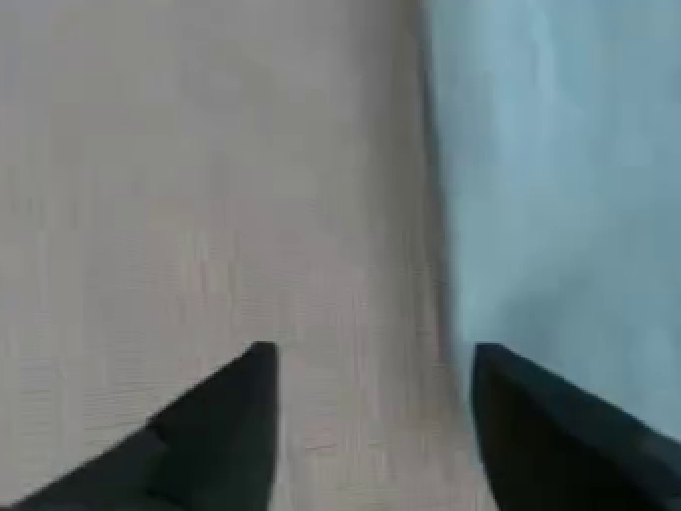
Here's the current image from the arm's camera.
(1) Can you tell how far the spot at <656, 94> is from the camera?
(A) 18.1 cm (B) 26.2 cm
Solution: (A) 18.1 cm
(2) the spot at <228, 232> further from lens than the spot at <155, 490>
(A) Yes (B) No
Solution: (A) Yes
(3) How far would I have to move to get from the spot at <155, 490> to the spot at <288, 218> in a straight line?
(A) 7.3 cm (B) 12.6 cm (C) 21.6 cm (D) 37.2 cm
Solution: (B) 12.6 cm
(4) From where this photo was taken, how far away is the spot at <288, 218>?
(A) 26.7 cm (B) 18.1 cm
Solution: (B) 18.1 cm
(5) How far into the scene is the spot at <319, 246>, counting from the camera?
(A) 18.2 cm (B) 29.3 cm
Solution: (A) 18.2 cm
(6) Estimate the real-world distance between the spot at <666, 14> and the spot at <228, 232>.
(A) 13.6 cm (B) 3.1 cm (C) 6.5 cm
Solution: (A) 13.6 cm
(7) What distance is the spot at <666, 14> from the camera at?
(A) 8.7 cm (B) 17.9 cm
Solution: (B) 17.9 cm
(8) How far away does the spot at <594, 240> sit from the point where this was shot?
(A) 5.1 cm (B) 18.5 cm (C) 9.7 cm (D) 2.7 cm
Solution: (B) 18.5 cm
